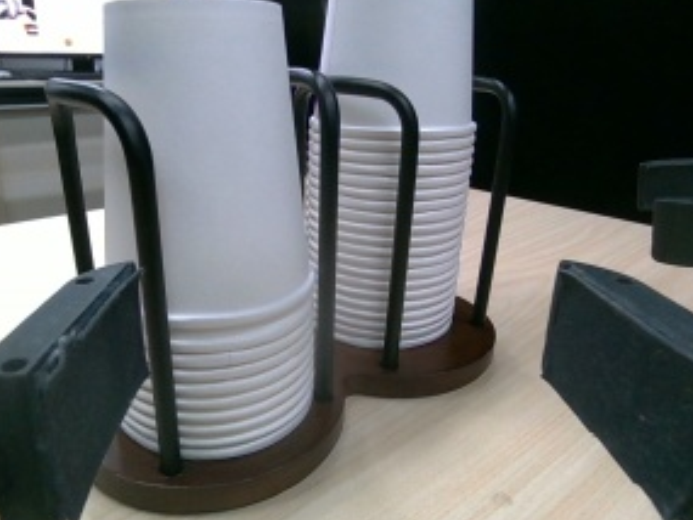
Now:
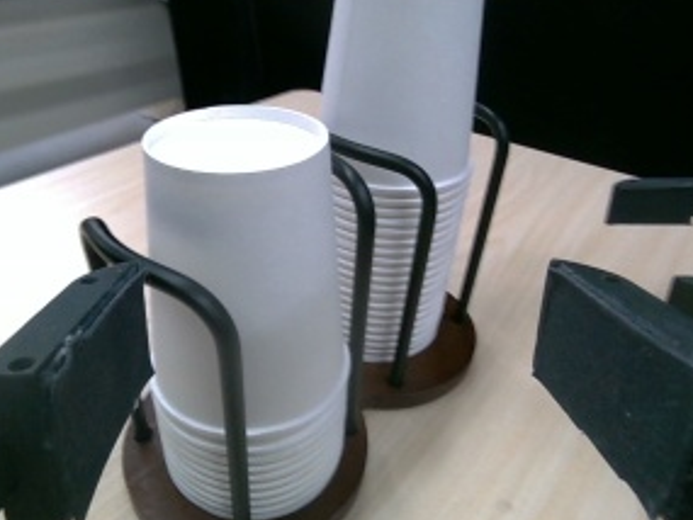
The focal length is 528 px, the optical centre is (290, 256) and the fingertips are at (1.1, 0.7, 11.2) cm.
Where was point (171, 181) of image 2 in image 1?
[118, 15]
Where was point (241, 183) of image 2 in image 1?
[177, 5]
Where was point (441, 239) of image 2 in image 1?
[439, 209]
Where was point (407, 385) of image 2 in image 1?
[402, 368]
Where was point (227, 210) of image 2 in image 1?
[163, 36]
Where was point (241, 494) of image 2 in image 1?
[167, 411]
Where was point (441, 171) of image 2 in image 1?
[434, 119]
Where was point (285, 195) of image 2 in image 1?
[221, 28]
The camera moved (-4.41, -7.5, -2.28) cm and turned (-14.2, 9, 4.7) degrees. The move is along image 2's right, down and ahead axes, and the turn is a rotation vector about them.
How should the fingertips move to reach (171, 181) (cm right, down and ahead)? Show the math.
In image 1: (118, 15)
Lens distortion: small
Corrected for the turn = (118, 15) rotated by (14.2, -9, -4.7) degrees = (-51, -173)
Disparity in y = -173 - 181 = -354 px
Pixels from centre = -173 - 256 = -429 px
Depth = (focal length * move down - pixels from centre * move ahead) / disparity = (528 * (-7.5) - (-429) * (-2.28)) / (-354) = (-3960 - 978.12) / (-354) = -4938.12 / (-354) = 13.9 cm
Right of the camera = (x - centre x) * depth / focal length = (171 - 290) * 13.9 / 528 = -3.1 cm
Down from the camera = (y - centre y) * depth / focal length = (181 - 256) * 13.9 / 528 = -2.0 cm
From the fingertips = (right, down, depth) - fingertips = (-3.1, -2.0, 13.9) - (1.1, 0.7, 11.2) = (-4.2, -2.7, 2.7) cm
Between the fingers? no
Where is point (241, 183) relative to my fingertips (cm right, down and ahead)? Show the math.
In image 1: (177, 5)
Lens distortion: small
Corrected for the turn = (177, 5) rotated by (14.2, -9, -4.7) degrees = (25, -186)
Disparity in y = -186 - 183 = -369 px
Pixels from centre = -186 - 256 = -442 px
Depth = (focal length * move down - pixels from centre * move ahead) / disparity = (528 * (-7.5) - (-442) * (-2.28)) / (-369) = (-3960 - 1007.76) / (-369) = -4967.76 / (-369) = 13.5 cm
Right of the camera = (x - centre x) * depth / focal length = (241 - 290) * 13.5 / 528 = -1.3 cm
Down from the camera = (y - centre y) * depth / focal length = (183 - 256) * 13.5 / 528 = -1.9 cm
From the fingertips = (right, down, depth) - fingertips = (-1.3, -1.9, 13.5) - (1.1, 0.7, 11.2) = (-2.4, -2.6, 2.3) cm
Between the fingers? no
